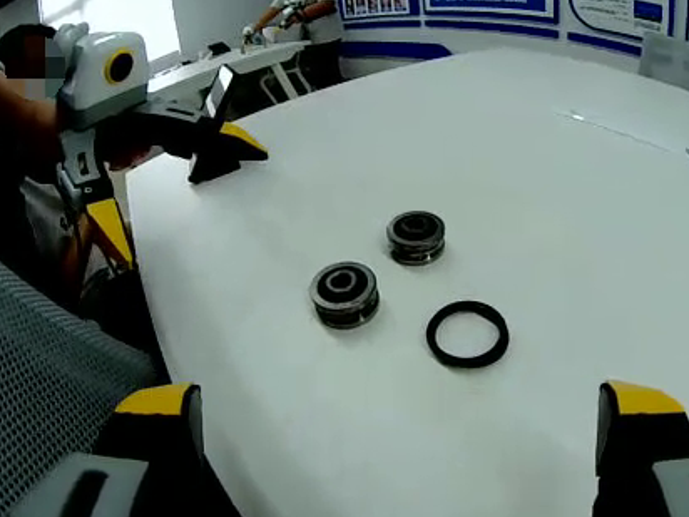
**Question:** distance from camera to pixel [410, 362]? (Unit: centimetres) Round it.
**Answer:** Roughly 19 cm.

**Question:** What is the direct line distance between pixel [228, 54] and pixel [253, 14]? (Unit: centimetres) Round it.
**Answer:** Roughly 161 cm.

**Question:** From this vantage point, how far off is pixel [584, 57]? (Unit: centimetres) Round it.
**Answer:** Roughly 152 cm.

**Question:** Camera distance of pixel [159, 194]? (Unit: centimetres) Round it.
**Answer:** Roughly 42 cm.

